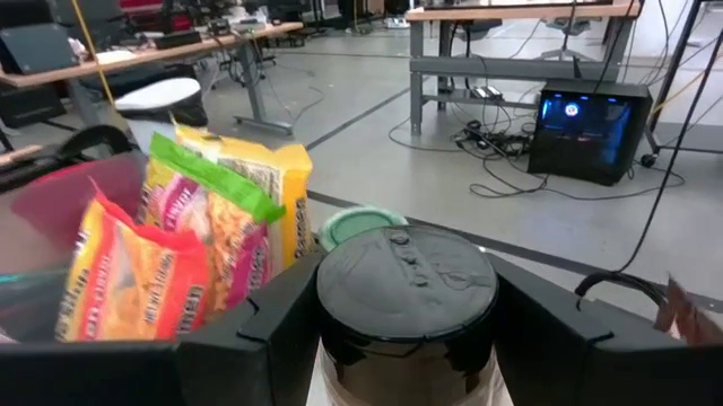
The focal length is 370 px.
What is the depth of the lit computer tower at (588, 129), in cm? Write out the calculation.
Real size ~ 45.2 cm
Edge pixels: (580, 178), (595, 94)
Size in the image = sqrt((595 - 580)**2 + (178 - 94)**2) = 85 px
Distance = focal length * real size / size in the image = 370 * 45.2 / 85 = 196.8 cm
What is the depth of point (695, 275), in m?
1.42
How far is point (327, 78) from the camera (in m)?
4.25
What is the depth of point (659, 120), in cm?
236.5
